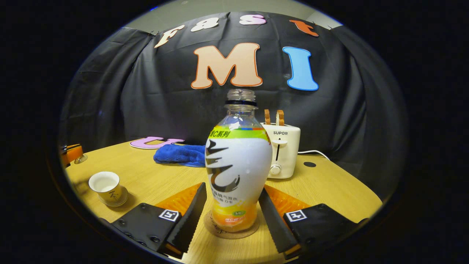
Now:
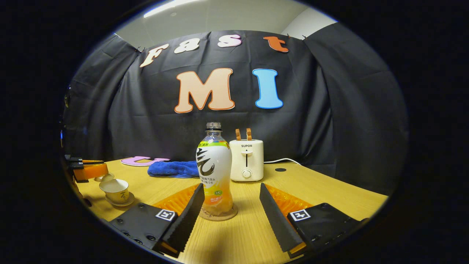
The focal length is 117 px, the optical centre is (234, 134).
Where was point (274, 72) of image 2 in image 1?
[308, 53]
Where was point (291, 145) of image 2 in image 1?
[323, 135]
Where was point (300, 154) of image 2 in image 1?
[331, 148]
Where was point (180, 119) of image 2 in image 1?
[197, 96]
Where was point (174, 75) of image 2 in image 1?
[191, 50]
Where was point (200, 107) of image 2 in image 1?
[221, 82]
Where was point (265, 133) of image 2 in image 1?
[297, 118]
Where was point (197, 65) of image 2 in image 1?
[218, 40]
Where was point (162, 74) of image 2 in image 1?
[178, 51]
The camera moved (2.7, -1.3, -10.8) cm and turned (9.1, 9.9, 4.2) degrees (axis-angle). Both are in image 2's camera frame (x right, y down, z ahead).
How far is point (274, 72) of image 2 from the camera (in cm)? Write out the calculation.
In image 1: (308, 53)
Lens distortion: too large to triangulate
Depth ~ 67.6 cm
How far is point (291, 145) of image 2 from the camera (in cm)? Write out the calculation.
In image 1: (323, 135)
Lens distortion: too large to triangulate
Depth ~ 69.2 cm
